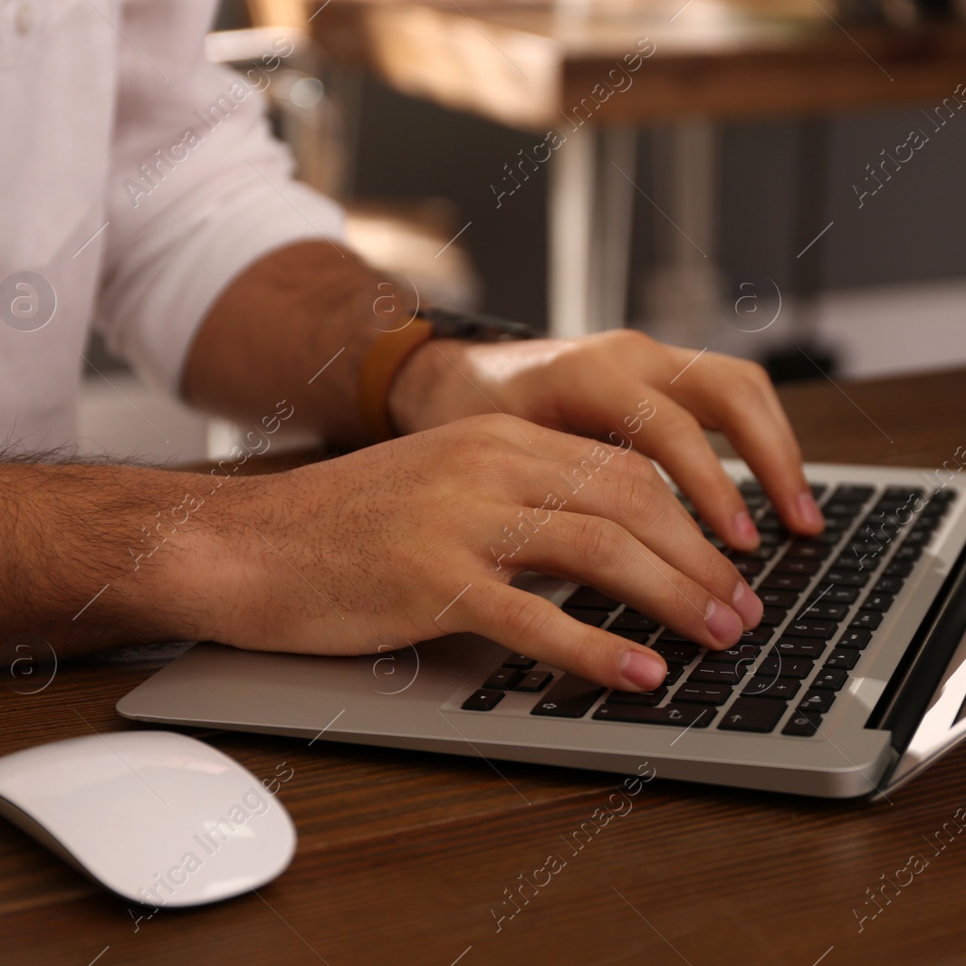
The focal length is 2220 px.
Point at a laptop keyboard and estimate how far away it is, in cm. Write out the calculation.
Location: (789, 630)
Edge pixels: (467, 709), (953, 500)
Apparent size = √((953 − 467)² + (709 − 500)²) = 529 px
Physical size ≈ 19.4 cm
Depth = focal length × physical size / apparent size = 2220 × 19.4 / 529 = 81.4 cm
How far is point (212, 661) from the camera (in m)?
0.804
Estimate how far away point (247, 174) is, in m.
1.245
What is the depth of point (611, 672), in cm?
75.5
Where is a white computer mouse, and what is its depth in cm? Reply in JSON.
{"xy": [144, 813], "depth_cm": 67.1}
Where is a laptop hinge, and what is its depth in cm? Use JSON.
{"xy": [942, 627], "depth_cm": 83.5}
